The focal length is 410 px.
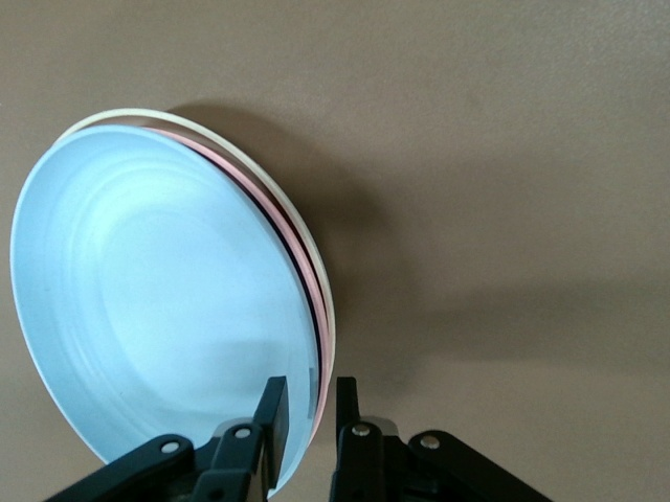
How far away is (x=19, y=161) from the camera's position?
0.829ft

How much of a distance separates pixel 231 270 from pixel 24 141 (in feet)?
0.550

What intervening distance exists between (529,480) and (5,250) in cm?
35.3

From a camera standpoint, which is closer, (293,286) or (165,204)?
(293,286)

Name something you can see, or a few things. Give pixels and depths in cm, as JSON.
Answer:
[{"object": "pink plate", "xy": [283, 221], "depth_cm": 16.7}, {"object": "beige plate", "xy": [137, 111], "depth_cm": 20.5}]

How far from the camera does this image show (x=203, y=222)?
0.194 metres

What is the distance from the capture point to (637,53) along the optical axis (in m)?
0.133

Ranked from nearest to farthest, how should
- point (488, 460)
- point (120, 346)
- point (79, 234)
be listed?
point (488, 460), point (79, 234), point (120, 346)

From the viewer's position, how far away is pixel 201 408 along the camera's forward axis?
0.751ft

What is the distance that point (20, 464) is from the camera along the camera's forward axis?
339 millimetres

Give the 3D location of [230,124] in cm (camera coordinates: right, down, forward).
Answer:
(-5.1, -6.1, 19.1)

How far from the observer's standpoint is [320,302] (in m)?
0.171

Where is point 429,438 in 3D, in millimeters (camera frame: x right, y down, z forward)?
(25, 51, 110)

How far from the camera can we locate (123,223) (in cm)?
21.2

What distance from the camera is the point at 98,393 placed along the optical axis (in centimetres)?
23.9

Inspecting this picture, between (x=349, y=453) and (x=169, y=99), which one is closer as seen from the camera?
(x=349, y=453)

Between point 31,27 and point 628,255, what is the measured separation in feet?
1.020

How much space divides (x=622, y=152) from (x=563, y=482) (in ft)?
0.483
